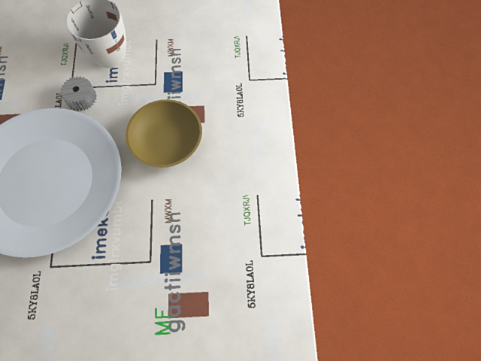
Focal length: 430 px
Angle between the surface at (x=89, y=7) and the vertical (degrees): 2 degrees
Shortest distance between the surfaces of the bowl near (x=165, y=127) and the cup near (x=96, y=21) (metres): 0.084 m
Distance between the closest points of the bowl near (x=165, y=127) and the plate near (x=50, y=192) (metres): 0.015 m
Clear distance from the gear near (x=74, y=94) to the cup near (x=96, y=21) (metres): 0.027 m
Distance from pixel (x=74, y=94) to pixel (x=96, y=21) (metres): 0.109 m
